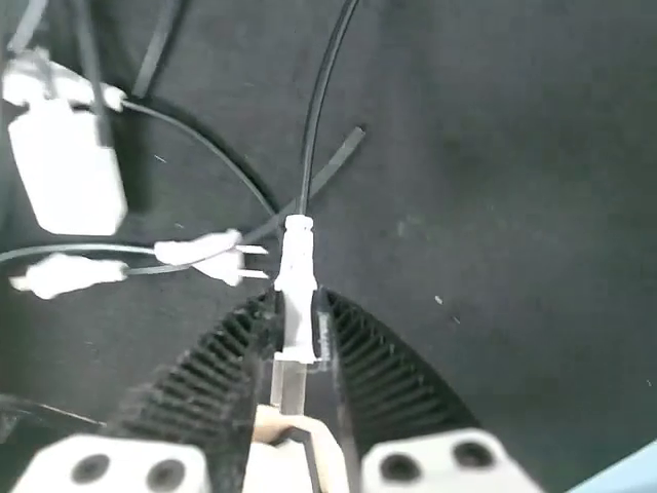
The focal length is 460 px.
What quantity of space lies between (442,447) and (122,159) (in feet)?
0.579

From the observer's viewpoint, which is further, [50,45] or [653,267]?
[653,267]

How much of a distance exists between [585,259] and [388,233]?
9.1cm

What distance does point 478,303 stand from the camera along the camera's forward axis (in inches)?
8.93

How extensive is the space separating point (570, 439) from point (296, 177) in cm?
21.6

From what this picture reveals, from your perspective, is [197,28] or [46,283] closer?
[197,28]

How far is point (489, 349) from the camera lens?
0.784 ft

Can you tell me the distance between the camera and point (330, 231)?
0.213 meters

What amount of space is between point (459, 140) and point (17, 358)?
25.3 cm

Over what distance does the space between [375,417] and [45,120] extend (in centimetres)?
16.0

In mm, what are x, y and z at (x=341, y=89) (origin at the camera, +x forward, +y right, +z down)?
(185, 7, -59)

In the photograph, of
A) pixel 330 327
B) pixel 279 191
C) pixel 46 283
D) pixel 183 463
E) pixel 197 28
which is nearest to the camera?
pixel 183 463

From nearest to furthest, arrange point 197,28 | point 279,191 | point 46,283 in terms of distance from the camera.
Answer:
point 197,28, point 279,191, point 46,283

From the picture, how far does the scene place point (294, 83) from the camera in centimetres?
18.4

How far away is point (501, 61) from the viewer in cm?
17.8

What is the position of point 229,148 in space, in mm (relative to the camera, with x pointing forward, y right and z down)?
(197, -39, -39)

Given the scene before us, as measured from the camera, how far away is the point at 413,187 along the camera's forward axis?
0.662ft

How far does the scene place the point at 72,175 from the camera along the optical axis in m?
0.182

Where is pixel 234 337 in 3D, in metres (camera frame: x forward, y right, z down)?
(0.109, -0.021, 0.023)

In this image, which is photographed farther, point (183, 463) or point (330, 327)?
point (330, 327)

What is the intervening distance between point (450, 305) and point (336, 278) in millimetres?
58

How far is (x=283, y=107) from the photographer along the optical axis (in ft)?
0.618

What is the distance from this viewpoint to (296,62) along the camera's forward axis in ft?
0.593
